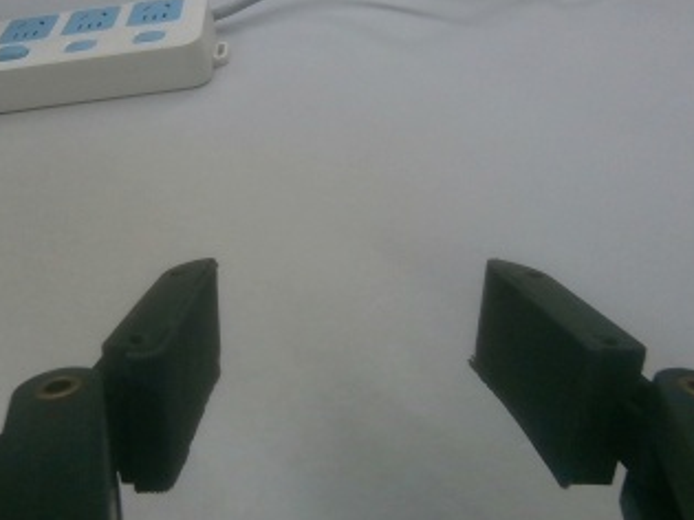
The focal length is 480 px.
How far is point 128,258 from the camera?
203mm

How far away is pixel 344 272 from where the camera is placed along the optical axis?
0.196 m

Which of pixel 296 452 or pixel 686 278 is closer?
pixel 296 452

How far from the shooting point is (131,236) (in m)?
0.210

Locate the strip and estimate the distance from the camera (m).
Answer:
[78,49], 0.262 m

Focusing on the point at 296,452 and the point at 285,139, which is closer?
the point at 296,452

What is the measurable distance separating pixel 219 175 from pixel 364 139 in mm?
76

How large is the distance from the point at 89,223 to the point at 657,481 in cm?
22.6

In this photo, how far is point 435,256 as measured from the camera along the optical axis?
0.200m

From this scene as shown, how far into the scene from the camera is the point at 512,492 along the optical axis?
146 mm

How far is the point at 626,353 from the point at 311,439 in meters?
0.108

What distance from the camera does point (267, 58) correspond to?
0.296m

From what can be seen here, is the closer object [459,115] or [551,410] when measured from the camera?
[551,410]

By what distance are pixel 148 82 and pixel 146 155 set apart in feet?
0.191

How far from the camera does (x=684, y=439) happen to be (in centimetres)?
6.1

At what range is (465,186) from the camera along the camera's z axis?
22.3 centimetres

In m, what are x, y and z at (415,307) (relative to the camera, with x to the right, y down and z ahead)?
(0.025, 0.018, 0.185)

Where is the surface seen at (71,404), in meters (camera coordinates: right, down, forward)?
(-0.036, 0.019, 0.059)
